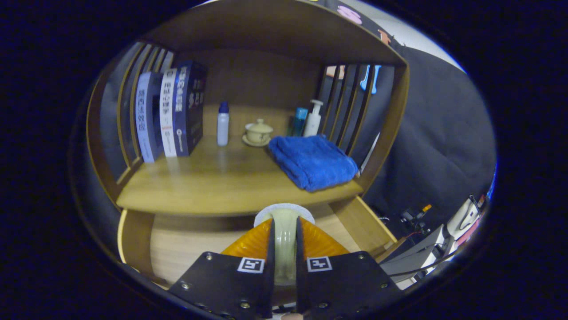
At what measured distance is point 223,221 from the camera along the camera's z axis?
29.3 centimetres

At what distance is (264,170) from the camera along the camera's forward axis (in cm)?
31.5

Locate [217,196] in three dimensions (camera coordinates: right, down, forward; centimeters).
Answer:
(-11.6, 5.8, 21.6)

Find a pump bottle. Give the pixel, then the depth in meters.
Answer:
(314, 118), 0.439 meters

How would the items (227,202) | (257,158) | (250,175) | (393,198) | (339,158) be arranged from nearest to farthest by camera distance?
(227,202) → (250,175) → (339,158) → (257,158) → (393,198)

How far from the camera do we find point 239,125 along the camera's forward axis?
0.455m

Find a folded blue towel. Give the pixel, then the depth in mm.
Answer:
[313,161], 276 mm

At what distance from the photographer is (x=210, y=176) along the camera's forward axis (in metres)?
0.257

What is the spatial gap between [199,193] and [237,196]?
0.068 meters

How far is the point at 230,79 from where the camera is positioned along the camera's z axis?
1.149 feet

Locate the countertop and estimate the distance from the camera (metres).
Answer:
(222,178), 0.262 metres

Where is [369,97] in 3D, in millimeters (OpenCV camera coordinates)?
(208, -198, 288)

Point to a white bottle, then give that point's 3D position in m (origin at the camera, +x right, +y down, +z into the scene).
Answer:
(222, 123), at (-0.169, -0.127, 0.342)

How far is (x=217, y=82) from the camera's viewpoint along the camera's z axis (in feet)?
1.118

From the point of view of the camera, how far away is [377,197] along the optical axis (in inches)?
42.81

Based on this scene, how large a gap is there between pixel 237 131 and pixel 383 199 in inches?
48.20

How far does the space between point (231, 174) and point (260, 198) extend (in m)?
0.092

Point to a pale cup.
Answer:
[284, 231]

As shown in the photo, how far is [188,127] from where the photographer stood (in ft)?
0.916

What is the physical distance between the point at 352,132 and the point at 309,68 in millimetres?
313

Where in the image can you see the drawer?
[177,248]

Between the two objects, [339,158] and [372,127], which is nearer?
[339,158]
